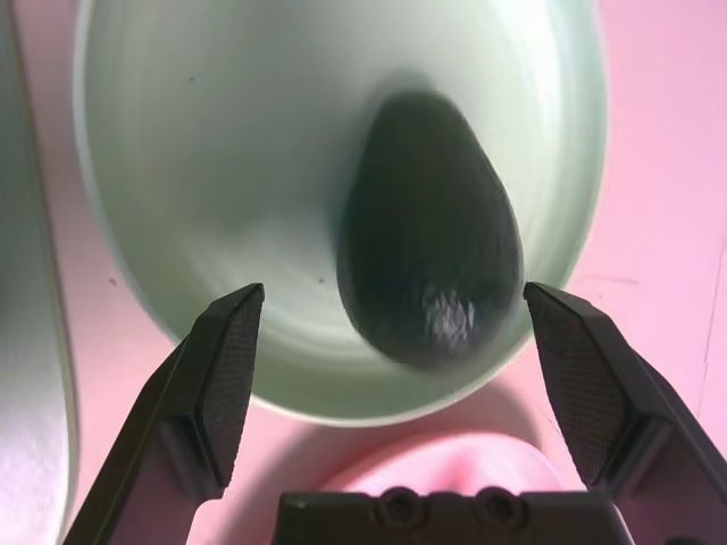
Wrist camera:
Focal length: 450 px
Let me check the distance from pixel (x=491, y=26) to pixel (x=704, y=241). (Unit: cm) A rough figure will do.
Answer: 21
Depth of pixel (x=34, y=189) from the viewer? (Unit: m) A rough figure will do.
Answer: 0.12
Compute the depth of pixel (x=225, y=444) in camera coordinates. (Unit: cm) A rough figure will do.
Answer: 9
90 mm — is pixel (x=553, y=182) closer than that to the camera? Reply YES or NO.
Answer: NO
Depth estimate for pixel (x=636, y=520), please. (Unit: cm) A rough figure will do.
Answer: 8
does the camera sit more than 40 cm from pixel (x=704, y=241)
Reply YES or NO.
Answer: NO
